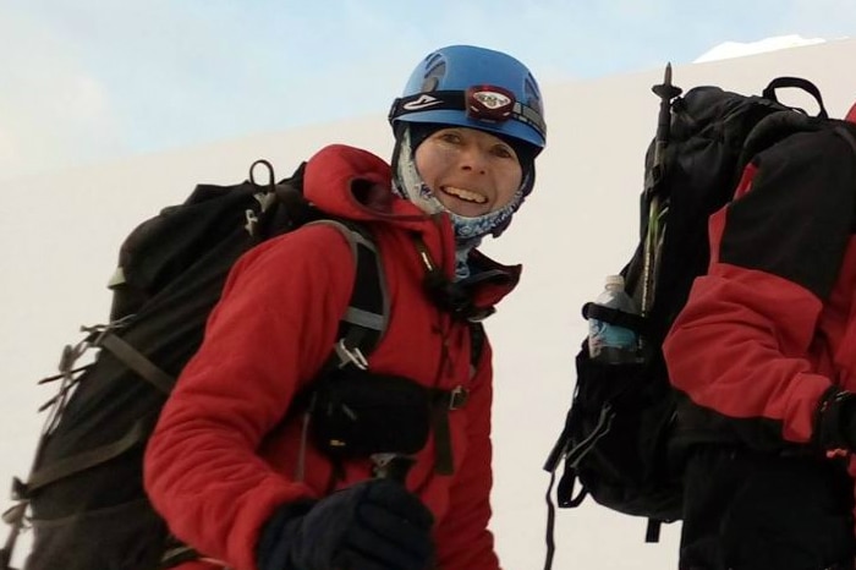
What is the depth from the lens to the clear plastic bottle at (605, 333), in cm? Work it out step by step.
Opposite edges: (613, 275), (613, 364)
Real size across the line of sight ≈ 11.8 cm
Apparent size = 364 - 275 = 89 px
Focal length ≈ 2710 px
Depth = focal length × real size / apparent size = 2710 × 11.8 / 89 = 359.3 cm
